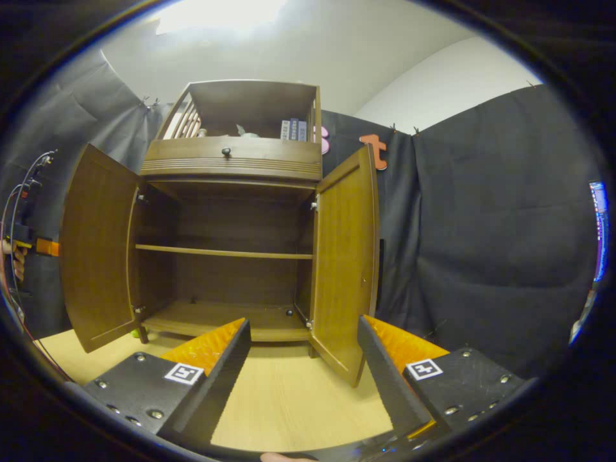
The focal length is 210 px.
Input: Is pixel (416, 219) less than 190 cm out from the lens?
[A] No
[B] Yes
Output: [B] Yes
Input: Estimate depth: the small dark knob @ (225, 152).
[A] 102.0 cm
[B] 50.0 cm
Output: [B] 50.0 cm
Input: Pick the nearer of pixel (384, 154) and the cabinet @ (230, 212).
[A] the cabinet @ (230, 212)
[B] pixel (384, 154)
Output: [A] the cabinet @ (230, 212)
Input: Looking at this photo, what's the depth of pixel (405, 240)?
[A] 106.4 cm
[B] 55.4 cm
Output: [A] 106.4 cm
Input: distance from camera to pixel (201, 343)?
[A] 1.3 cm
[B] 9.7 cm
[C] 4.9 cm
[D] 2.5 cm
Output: [B] 9.7 cm
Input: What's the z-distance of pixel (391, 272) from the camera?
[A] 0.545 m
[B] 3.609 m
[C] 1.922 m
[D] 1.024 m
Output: [D] 1.024 m
